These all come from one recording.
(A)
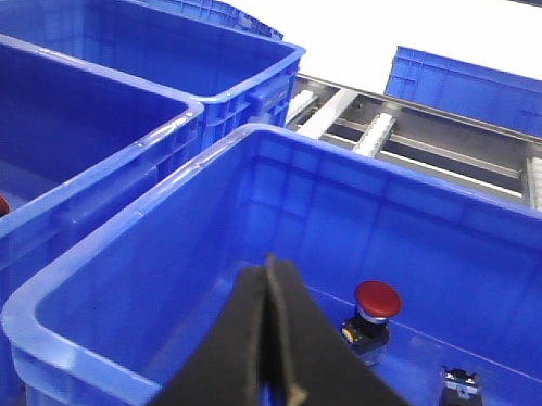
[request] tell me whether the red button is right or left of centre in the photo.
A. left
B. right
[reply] B.
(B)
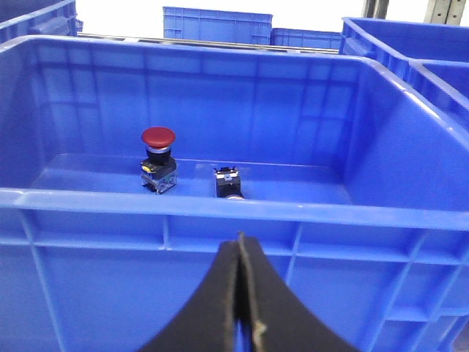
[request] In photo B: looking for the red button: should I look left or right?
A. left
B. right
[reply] A.
